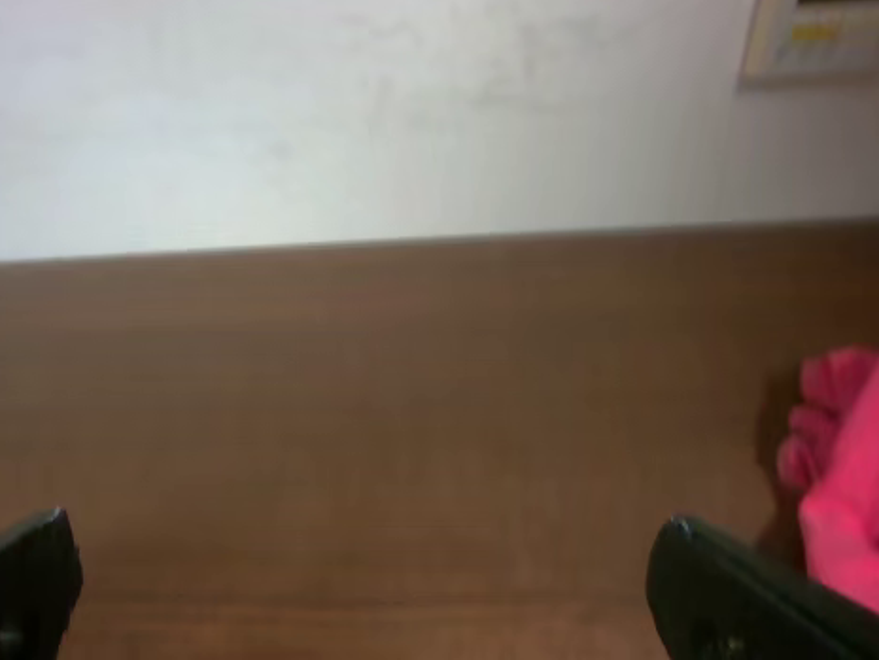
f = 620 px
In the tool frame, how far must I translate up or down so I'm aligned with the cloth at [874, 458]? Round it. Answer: Down by 11 centimeters
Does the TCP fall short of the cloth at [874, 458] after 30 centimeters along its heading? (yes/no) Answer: No
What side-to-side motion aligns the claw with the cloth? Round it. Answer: Right by 24 centimeters
